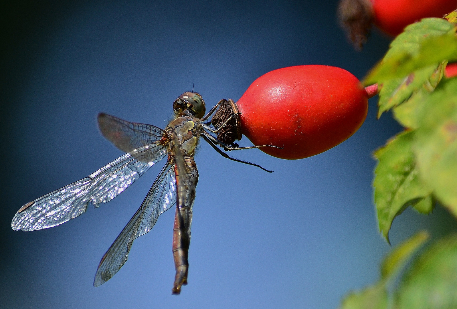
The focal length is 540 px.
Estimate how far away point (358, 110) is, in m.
0.107
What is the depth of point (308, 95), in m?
0.106
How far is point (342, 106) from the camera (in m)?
0.106
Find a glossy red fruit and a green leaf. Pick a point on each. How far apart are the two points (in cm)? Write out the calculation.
Glossy red fruit: at (302, 110), depth ≈ 10.6 cm
Green leaf: at (396, 181), depth ≈ 9.1 cm
Offset across the image ≈ 1.9 cm
Depth offset = 10.6 − 9.1 = 1.5 cm
Distance = √(offset across the image² + depth offset²) = √(1.9² + 1.5²) = 2.4 cm
